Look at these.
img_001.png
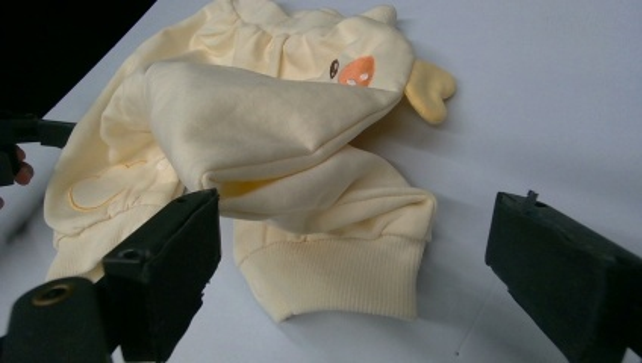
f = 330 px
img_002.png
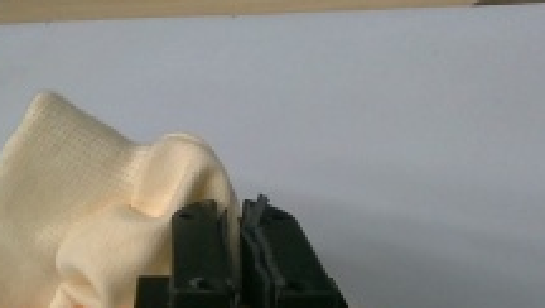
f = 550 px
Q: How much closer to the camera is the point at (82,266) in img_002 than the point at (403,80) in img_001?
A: 2.3 cm
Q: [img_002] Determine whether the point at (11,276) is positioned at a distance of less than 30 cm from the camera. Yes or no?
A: yes
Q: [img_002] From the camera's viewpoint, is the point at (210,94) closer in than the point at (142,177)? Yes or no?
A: no
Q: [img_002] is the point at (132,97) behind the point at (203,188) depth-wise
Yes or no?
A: yes
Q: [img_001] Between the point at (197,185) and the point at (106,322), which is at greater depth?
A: the point at (197,185)
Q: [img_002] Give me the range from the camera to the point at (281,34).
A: 32.2 cm
